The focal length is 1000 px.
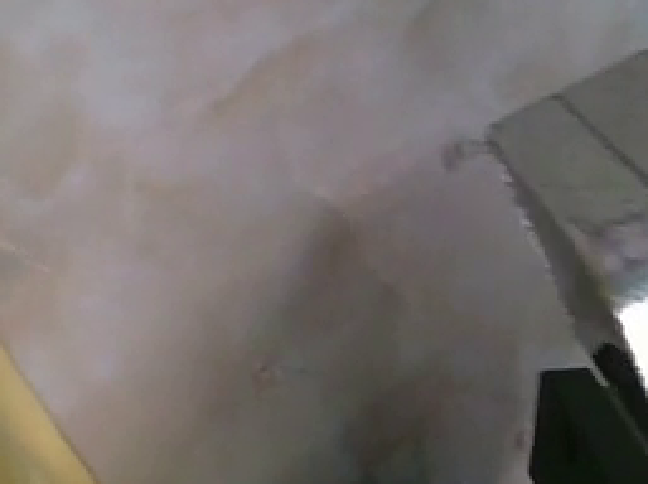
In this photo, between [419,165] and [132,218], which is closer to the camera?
[132,218]

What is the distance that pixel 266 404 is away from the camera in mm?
155

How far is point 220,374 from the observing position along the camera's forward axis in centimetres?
14.7

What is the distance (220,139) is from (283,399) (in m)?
0.045

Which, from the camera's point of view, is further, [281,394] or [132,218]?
[281,394]

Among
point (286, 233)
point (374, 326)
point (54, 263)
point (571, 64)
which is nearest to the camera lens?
point (54, 263)

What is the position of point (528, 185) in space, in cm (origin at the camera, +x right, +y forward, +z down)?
(2.2, 11.2, -0.6)

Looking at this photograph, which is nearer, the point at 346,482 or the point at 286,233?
the point at 286,233

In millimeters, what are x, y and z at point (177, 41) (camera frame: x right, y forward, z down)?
(-19, 127, -26)

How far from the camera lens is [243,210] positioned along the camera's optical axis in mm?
142

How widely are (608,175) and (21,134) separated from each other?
0.065 metres

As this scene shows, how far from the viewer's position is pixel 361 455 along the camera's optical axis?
0.176m

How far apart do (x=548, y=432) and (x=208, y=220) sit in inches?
2.46

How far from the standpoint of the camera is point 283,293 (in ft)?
0.500

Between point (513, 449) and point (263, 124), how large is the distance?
10.5 cm

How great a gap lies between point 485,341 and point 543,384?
0.036 metres

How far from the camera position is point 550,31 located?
0.611 ft

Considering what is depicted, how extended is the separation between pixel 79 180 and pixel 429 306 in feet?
0.259

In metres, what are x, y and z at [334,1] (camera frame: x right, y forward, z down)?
(0.001, 0.145, -0.035)

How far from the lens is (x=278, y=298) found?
15.1 cm

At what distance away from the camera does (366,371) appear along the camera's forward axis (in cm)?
17.2

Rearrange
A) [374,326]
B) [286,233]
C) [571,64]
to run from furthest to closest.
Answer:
[571,64]
[374,326]
[286,233]

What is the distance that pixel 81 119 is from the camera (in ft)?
0.389
